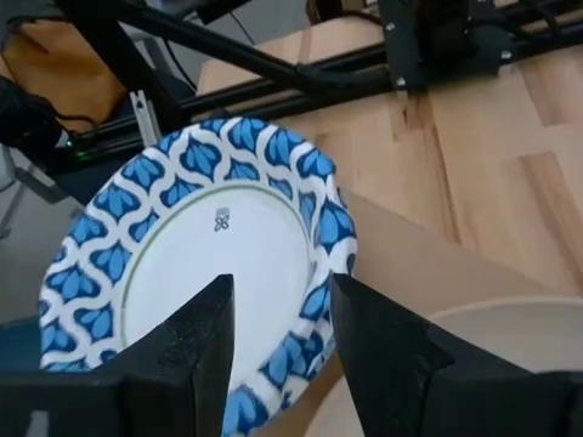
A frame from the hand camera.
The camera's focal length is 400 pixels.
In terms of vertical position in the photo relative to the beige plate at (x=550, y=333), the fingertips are further up.
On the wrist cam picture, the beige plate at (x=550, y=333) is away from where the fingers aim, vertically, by 39 mm down.
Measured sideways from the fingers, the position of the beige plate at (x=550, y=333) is 106 mm to the right.
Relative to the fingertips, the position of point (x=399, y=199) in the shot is higher.
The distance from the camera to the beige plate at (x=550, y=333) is 152 mm.
